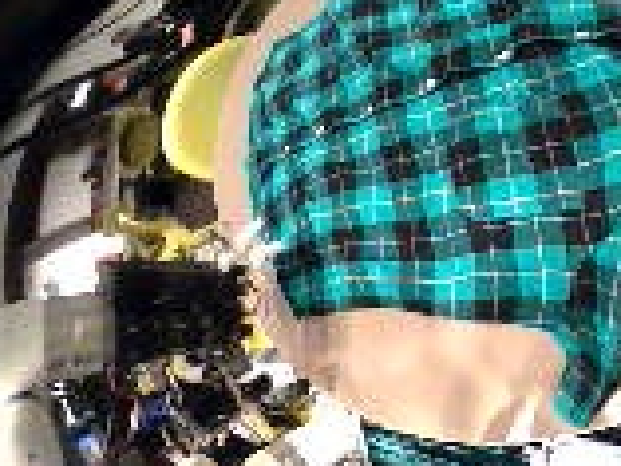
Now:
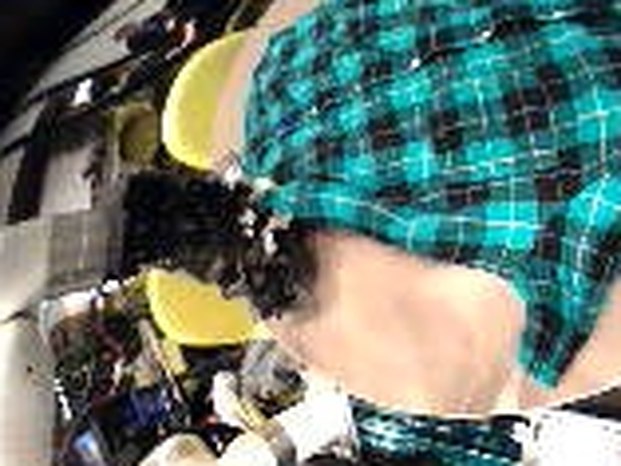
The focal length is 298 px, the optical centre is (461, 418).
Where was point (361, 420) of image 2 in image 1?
[371, 437]
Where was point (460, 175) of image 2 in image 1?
[482, 213]
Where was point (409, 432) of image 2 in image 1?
[421, 452]
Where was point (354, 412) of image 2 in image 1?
[364, 430]
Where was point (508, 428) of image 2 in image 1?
[518, 450]
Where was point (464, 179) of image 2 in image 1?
[486, 218]
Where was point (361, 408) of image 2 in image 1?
[372, 427]
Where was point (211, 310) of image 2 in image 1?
hidden
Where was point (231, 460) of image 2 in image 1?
out of view
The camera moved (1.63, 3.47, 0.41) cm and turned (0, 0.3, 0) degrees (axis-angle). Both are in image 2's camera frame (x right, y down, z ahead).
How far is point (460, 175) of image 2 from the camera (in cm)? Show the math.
In image 1: (482, 213)
Lens distortion: too large to triangulate
Depth ≈ 20.9 cm
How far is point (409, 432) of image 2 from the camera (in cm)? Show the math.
In image 1: (421, 452)
Lens distortion: small
Corrected for the turn = (421, 452) rotated by (0, -0.3, 0) degrees = (419, 452)
Shift in y = 452 - 432 = 20 px
Pixels from centre = 452 - 418 = 34 px
Depth = (focal length × move down - pixels from centre × move ahead) / shift = (298 × 3.47 - 34 × 0.41) / 20 = (1034.06 - 13.94) / 20 = 1020.12 / 20 = 51.0 cm
